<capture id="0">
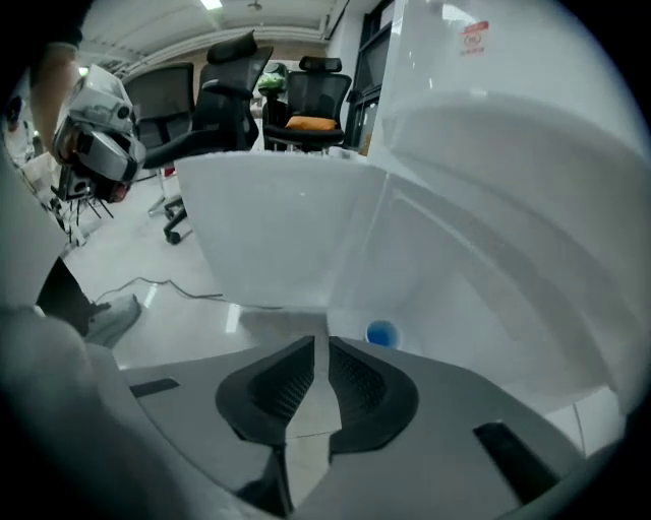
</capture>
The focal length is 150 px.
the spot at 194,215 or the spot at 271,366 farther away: The spot at 194,215
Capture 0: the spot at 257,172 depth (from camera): 7.6in
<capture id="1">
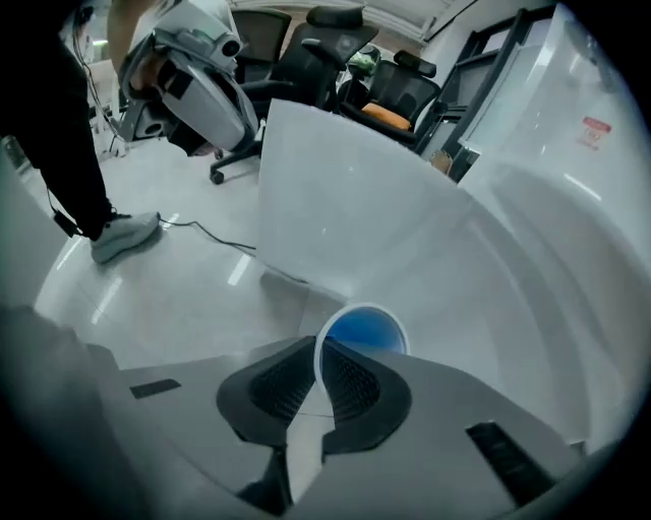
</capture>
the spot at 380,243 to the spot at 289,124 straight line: 9.6in
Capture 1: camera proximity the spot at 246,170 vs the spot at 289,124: The spot at 289,124
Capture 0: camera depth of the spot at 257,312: 16.5in
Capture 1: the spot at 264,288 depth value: 15.9in
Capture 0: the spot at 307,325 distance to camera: 16.2in
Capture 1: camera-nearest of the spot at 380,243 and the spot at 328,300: The spot at 380,243
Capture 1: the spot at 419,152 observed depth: 61.7in
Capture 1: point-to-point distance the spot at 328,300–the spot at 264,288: 7.2in
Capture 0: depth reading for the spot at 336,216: 9.8in
